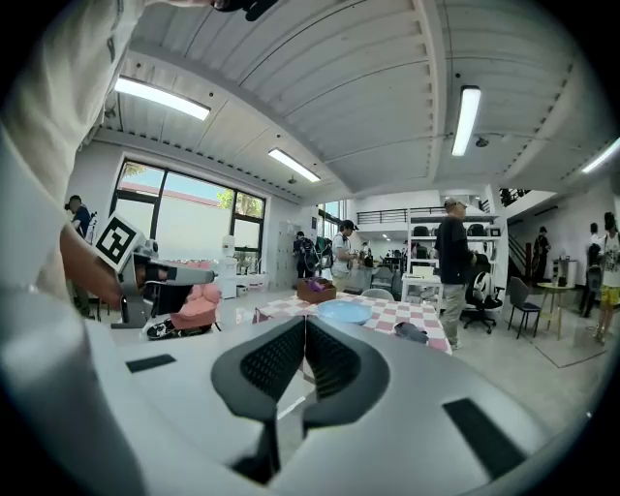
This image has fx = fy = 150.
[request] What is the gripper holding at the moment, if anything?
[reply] Nothing
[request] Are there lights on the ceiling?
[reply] Yes, there are
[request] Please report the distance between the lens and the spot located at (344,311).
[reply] Depth: 0.7 m.
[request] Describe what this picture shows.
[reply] A gripper's dark-padded jaws point towards a table with a checkered cloth, a light blue round object and a reddish-brown box, in a bright white room where several people are standing.
